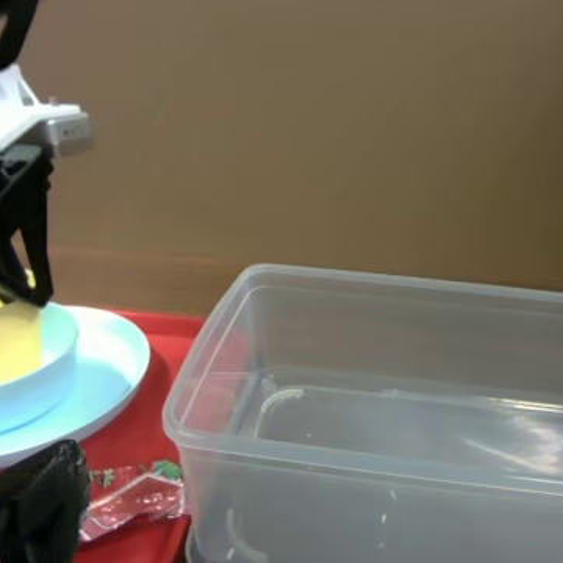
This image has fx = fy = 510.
> Would cropping away the left half of the photo leave the part of the light blue plate at (111,349) in it?
No.
> Would taping a card over the right half of the image leave the light blue plate at (111,349) mostly uncovered?
Yes.
